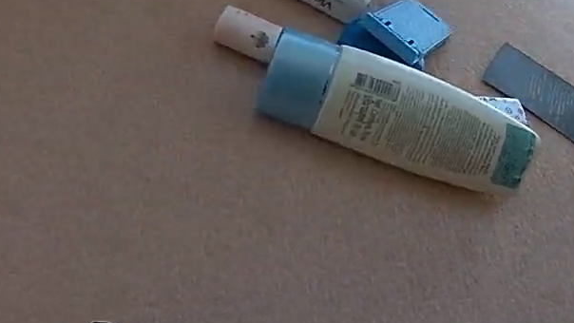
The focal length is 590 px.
Which way, right or left, should the bottle be shifted to be centred horizontally in the image? Answer in JSON. -> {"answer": "left"}
Can you tell me if the bottle is narrow enough for a gripper that opens to 8.9 centimetres? Answer in JSON. -> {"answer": true}
